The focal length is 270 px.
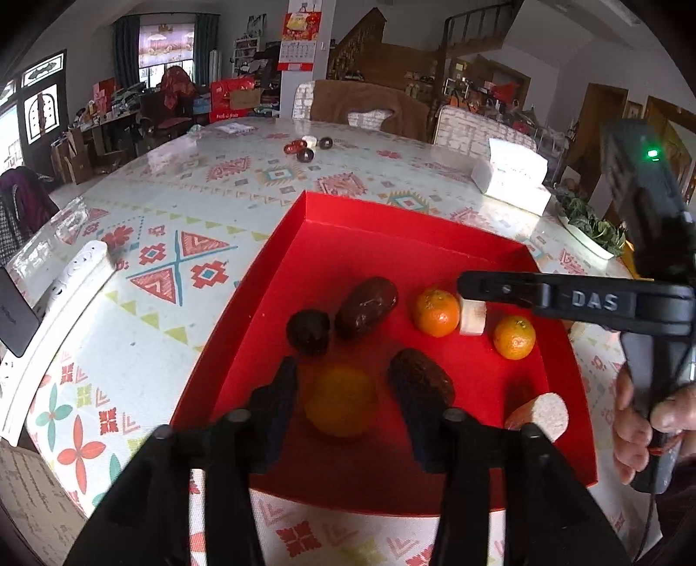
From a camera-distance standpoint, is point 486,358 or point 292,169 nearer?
point 486,358

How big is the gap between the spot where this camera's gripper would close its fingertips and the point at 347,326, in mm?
32

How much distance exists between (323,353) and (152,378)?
4.57 inches

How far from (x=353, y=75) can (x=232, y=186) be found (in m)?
3.786

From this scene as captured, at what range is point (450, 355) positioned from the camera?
0.171 metres

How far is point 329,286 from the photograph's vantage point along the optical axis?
0.203 meters

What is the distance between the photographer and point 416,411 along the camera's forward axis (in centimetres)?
8.1

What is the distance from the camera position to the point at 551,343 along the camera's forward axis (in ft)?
0.547

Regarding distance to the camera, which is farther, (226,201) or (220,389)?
(226,201)

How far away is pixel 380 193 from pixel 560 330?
26.8 cm

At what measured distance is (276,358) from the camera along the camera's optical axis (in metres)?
0.156

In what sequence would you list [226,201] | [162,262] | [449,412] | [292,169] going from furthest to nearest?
[292,169]
[226,201]
[162,262]
[449,412]

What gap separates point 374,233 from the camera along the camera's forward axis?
25.7 cm

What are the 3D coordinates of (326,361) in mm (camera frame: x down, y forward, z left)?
(41, 158, 13)

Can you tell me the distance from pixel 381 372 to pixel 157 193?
37.7cm

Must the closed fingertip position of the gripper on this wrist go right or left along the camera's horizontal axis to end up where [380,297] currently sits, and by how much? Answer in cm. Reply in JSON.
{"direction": "right", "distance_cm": 2.1}

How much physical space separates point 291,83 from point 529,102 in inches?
156.48

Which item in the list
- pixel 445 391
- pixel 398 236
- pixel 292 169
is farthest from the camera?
pixel 292 169

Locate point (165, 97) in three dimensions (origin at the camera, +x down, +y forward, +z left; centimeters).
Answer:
(-231.5, 195.3, 214.9)

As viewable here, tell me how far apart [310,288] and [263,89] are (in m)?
2.809

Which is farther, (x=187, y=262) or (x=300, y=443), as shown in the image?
(x=187, y=262)

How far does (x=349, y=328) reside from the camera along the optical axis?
0.522 ft

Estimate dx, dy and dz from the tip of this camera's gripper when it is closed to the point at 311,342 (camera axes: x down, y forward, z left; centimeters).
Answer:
(-0.7, 1.7, 2.0)

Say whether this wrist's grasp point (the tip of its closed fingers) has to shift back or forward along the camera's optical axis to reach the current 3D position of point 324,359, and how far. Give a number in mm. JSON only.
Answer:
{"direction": "forward", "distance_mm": 28}

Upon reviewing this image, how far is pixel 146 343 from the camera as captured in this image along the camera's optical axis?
0.485 feet

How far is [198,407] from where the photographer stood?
11.1 centimetres

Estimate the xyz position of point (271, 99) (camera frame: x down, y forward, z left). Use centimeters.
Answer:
(-194.3, 209.2, 76.3)
